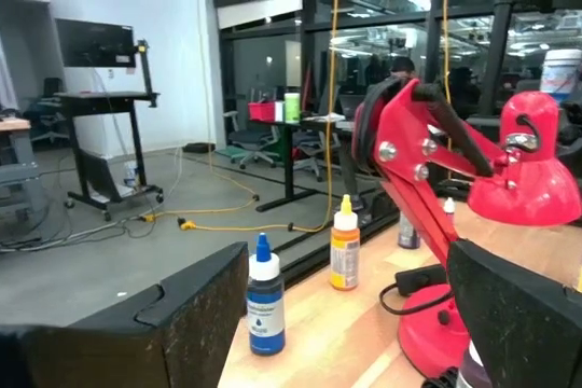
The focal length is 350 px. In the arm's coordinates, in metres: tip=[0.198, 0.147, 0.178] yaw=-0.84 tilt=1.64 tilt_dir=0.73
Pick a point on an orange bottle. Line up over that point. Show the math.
Orange bottle: at (343, 251)
Going straight down, the gripper lands: below the picture
Gap right in the picture ≈ 0.024 m
Gap up in the picture ≈ 0.290 m
Picture right, in the arm's axes = (cos(yaw), sin(yaw)) = (cos(-0.84), sin(-0.84)) = (0.667, -0.745)
Picture up, in the arm's axes = (-sin(yaw), cos(yaw)) = (0.745, 0.667)
Move = gap right × picture right + gap up × picture up = 0.024 × (0.667, -0.745) + 0.290 × (0.745, 0.667) = (0.232, 0.176) m
New position = tip + move = (0.198, 0.147) + (0.232, 0.176) = (0.430, 0.323) m
Distance to move = √(0.232² + 0.176²) = 0.291 m
Lined up before moving (within 0.02 m)? 0.291 ≥ 0.02, so no
